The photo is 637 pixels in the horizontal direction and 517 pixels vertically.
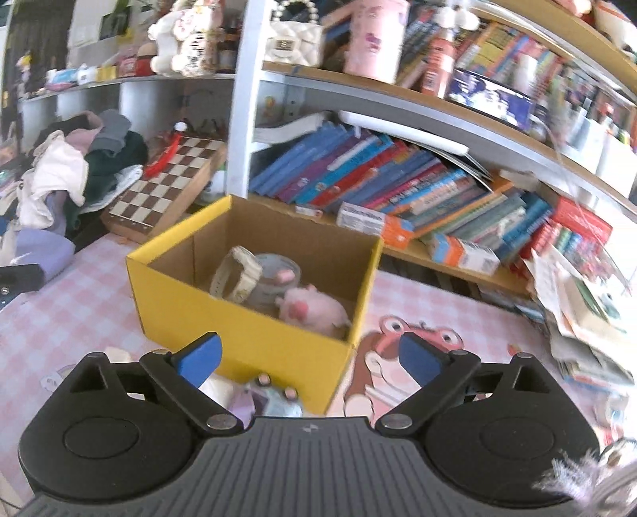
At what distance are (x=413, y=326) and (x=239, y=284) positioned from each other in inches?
10.53

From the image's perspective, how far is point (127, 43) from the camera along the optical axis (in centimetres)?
69.1

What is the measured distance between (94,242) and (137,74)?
443mm

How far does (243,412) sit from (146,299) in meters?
0.154

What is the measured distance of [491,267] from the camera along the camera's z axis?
1.719 feet

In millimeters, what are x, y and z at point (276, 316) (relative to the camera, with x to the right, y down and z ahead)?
(-41, 69, 391)

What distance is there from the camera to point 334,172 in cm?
58.1

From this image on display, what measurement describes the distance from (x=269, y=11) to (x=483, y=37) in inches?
15.63

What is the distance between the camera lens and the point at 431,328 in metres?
0.435

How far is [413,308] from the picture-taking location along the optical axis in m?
0.471

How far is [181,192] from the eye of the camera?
19.76 inches

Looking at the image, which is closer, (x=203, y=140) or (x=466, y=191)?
(x=466, y=191)

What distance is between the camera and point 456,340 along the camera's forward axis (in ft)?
1.370

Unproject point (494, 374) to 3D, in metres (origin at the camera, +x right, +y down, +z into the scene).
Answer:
(0.053, 0.031, 0.069)

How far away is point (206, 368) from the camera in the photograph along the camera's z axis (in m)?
0.114

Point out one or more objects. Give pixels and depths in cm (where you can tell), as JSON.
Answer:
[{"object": "box", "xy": [255, 342], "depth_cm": 25.2}, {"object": "watch", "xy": [235, 278]}]

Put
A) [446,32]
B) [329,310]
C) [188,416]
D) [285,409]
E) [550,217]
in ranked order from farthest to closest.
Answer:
[550,217] > [446,32] > [329,310] > [285,409] > [188,416]

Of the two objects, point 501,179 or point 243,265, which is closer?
point 243,265
